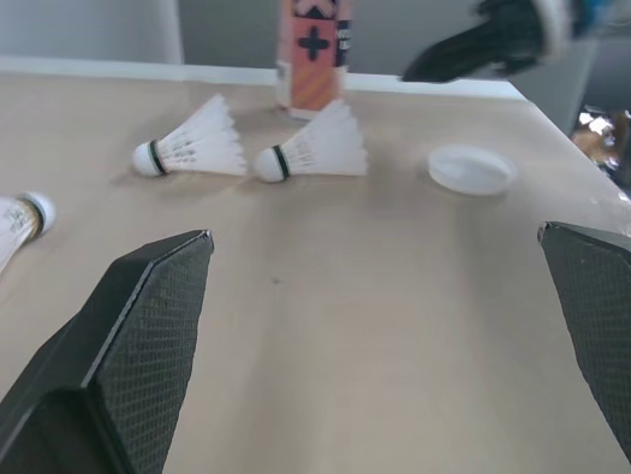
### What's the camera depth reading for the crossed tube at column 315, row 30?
~0.424m.

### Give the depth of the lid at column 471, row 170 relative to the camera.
~0.373m.

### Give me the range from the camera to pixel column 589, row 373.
~0.081m.

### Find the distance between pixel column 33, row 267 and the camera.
~0.269m.

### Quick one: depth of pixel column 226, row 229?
~0.304m.

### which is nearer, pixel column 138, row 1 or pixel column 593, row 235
Pixel column 593, row 235.

